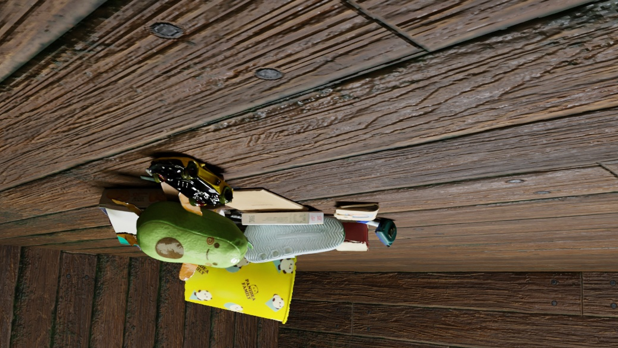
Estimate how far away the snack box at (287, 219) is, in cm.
117.1
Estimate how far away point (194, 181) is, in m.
0.79
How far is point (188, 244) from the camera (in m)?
0.90
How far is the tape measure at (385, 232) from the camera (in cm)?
123.9
